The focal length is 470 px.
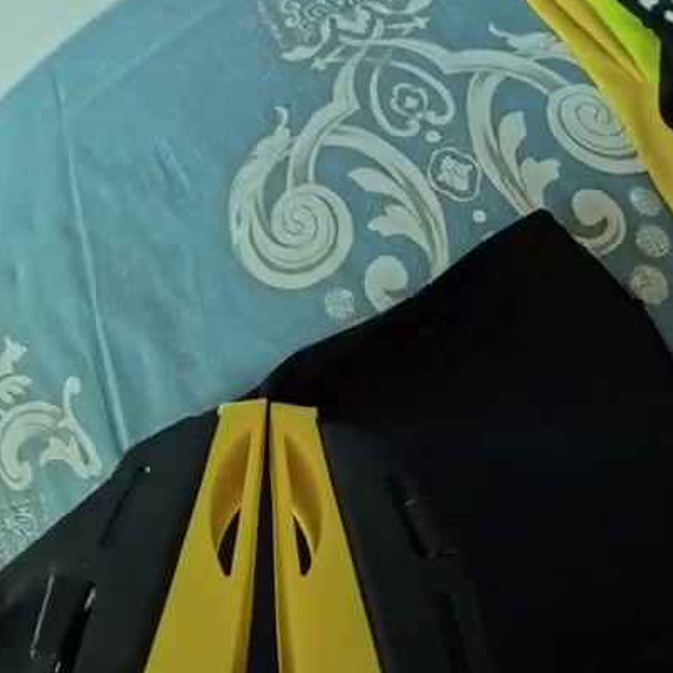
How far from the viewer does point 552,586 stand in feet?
0.612

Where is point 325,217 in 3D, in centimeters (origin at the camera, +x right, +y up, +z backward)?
(-0.5, 6.8, -26.8)

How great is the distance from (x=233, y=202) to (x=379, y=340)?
0.133m

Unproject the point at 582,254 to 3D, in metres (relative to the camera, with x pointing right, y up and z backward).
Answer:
(0.119, 0.042, -0.215)

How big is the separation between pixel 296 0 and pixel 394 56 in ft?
0.353

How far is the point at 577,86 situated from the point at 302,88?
169 mm

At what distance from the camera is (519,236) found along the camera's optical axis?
226 millimetres

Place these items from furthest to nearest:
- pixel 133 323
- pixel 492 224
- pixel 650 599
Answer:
1. pixel 133 323
2. pixel 492 224
3. pixel 650 599

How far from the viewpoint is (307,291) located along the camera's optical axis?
0.261 metres

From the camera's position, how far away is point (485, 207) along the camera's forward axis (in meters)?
0.240

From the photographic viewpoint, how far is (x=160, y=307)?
293mm

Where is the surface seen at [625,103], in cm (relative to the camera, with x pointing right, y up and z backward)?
(15.7, 12.9, -21.9)

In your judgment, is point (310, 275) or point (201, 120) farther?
point (201, 120)

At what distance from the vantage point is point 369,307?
0.247 m

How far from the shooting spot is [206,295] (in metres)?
0.283

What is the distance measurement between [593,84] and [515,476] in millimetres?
221

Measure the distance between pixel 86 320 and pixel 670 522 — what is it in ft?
1.230

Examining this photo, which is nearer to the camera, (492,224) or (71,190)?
(492,224)

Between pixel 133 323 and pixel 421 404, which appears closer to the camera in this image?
pixel 421 404

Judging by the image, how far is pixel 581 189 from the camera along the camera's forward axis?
0.744 feet

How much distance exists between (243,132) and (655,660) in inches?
14.78

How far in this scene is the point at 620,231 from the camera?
216 mm

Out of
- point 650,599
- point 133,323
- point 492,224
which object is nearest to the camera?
point 650,599
